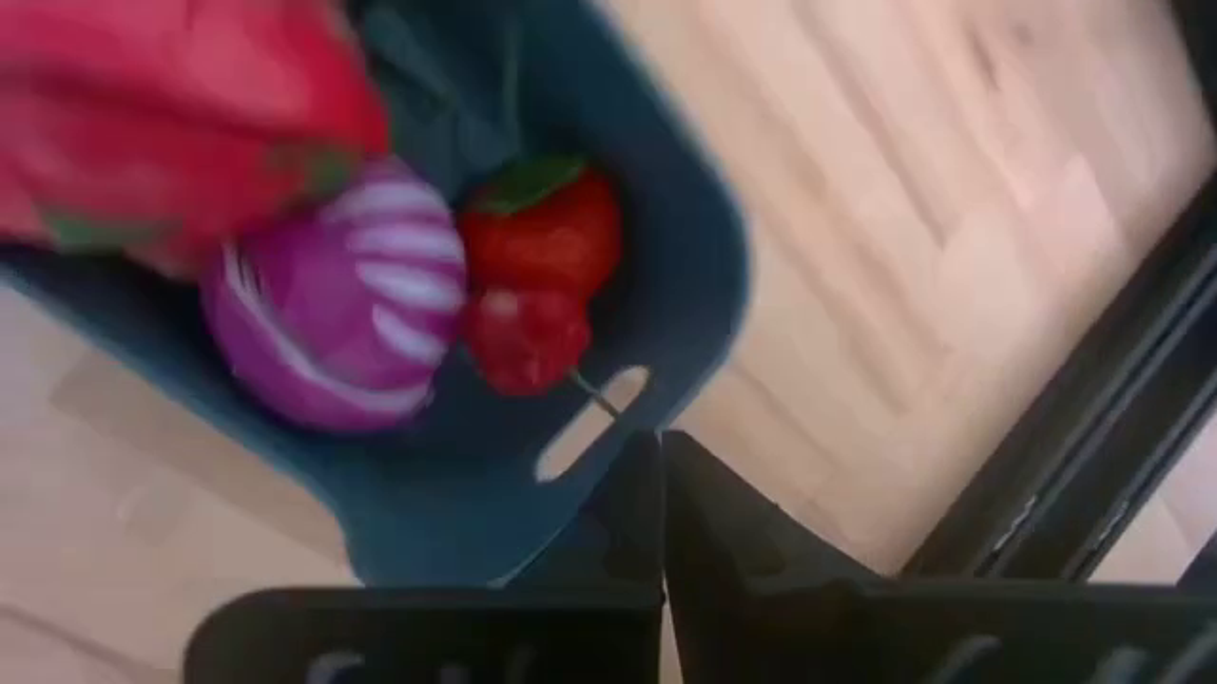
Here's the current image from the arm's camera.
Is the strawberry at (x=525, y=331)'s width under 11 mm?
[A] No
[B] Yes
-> A
